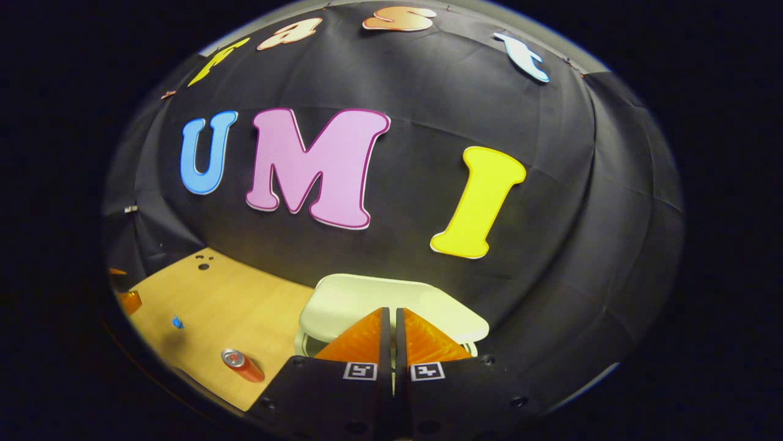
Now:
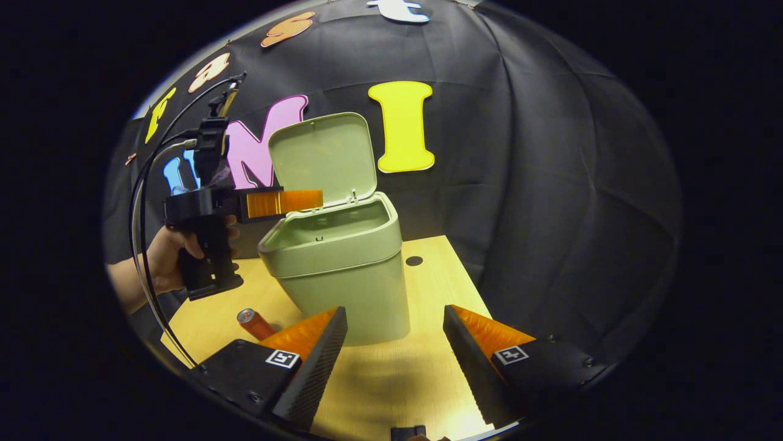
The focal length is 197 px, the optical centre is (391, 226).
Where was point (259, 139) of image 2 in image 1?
[306, 148]
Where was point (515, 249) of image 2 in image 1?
[510, 343]
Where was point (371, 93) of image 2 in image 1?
[466, 154]
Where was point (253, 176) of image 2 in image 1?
[279, 190]
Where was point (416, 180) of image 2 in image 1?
[457, 265]
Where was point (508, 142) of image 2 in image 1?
[555, 247]
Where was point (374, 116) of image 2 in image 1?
[455, 183]
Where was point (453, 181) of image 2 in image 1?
[490, 273]
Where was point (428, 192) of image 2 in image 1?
[462, 277]
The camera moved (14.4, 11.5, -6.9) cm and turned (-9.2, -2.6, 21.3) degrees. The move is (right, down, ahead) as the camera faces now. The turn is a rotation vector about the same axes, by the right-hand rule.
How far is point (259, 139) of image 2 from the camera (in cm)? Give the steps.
Same point in image 1: (306, 148)
Lens distortion: too large to triangulate
Depth ≈ 43.3 cm
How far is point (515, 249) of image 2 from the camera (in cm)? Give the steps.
Same point in image 1: (510, 343)
Lens distortion: too large to triangulate
Depth ≈ 60.6 cm
